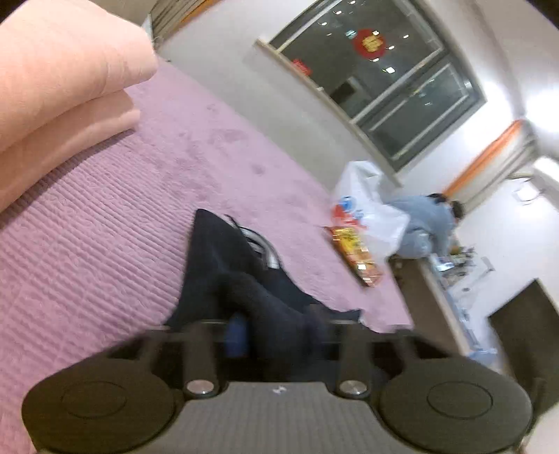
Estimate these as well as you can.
How much distance separates the camera from the point at (x=80, y=337)? Roughly is fine. Answer: Estimated at 18 centimeters.
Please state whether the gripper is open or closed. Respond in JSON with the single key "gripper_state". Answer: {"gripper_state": "open"}
In this photo, does the purple quilted bedspread at (x=104, y=223) lie less than 50 centimeters from the point the shot was taken from? Answer: yep
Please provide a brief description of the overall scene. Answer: A dark garment lies on a purple-pink bedspread, with the gripper's blurred fingers in the foreground. Peach-coloured folded fabric or cushions are at the upper left, and a brightly printed packet and a whitish plastic bag lie beyond the garment. Further back, the room contains what appears to be a window or a glass-fronted panel and some blurred items.
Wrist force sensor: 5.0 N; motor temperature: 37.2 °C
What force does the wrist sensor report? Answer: The wrist sensor reports a force of 5.0 N.
What's the distance to the point at (x=464, y=108) from the camera position? Roughly is fine. Answer: Maybe 168 centimeters.
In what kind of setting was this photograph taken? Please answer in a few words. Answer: A bedroom, above a bed
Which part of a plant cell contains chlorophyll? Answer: The chloroplast
